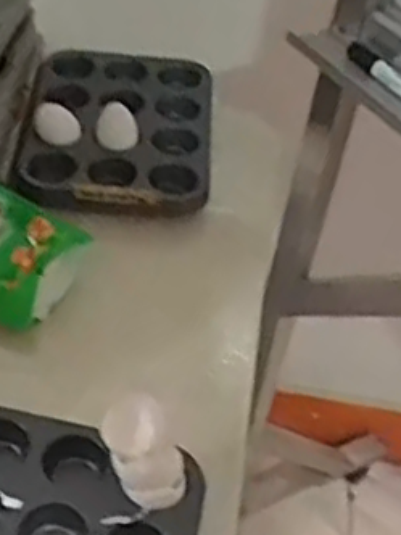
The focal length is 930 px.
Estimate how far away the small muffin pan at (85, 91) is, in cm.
97.8
